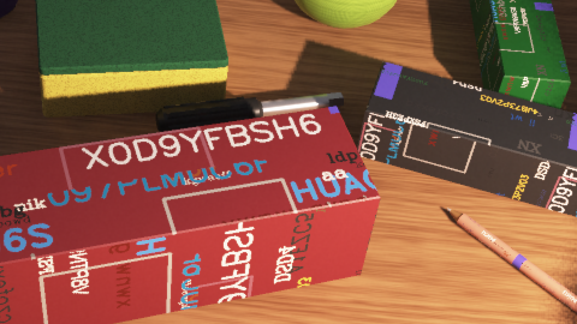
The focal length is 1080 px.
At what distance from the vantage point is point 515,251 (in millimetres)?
607

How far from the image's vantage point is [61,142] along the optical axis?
25.09 inches

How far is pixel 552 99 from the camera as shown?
0.675 m

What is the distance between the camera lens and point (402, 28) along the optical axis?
0.743 metres

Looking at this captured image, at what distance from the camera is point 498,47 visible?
26.78 inches

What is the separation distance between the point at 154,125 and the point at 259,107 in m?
0.064

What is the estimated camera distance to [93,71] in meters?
0.627

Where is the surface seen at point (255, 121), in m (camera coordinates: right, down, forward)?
(-0.017, -0.021, 0.572)

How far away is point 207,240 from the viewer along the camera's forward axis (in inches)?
20.74

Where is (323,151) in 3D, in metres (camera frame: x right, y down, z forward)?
(0.018, -0.005, 0.562)

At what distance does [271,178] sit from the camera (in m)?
0.546

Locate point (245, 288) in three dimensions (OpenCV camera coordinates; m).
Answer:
(-0.022, 0.067, 0.567)

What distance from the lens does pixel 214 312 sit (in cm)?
56.6
